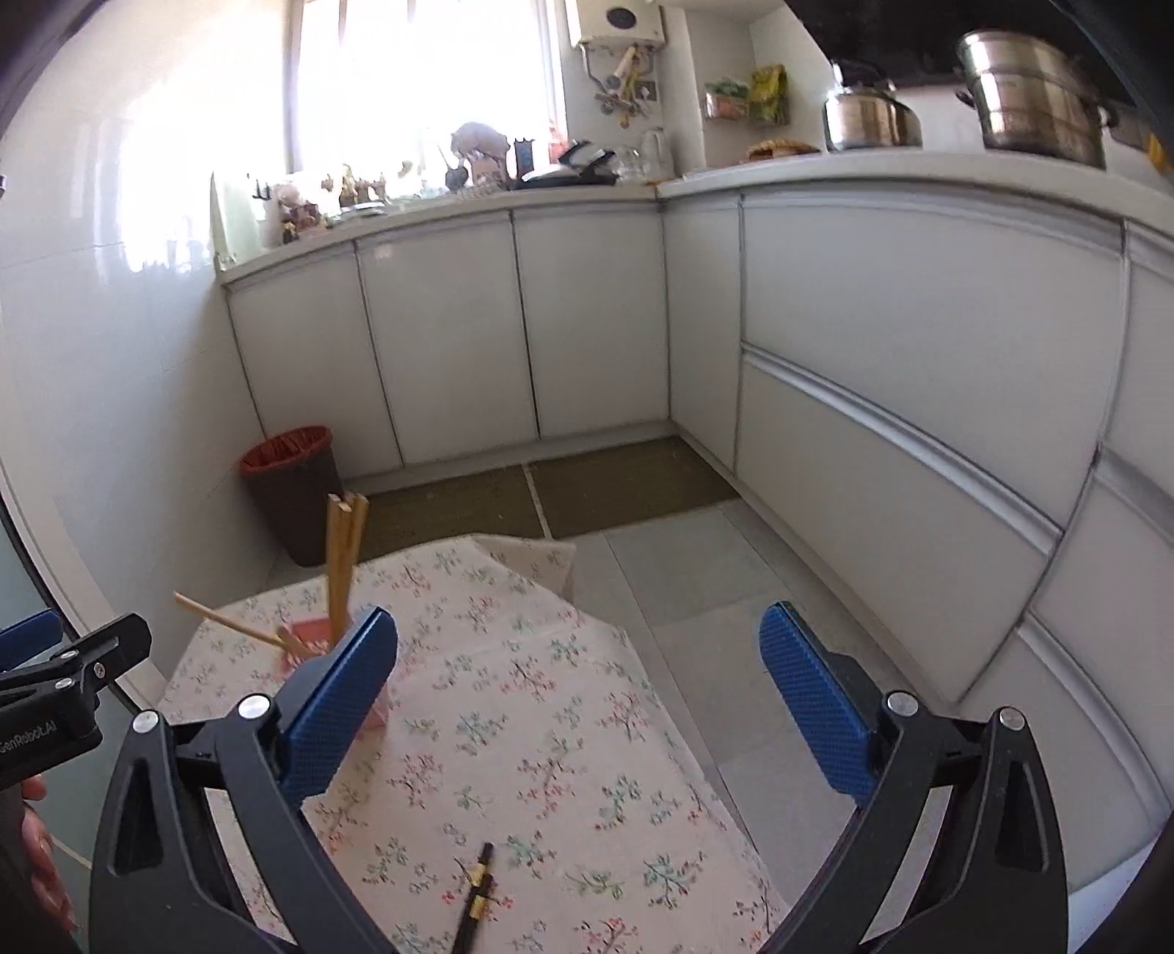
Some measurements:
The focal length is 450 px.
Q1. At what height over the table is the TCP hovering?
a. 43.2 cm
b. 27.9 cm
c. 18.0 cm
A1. b

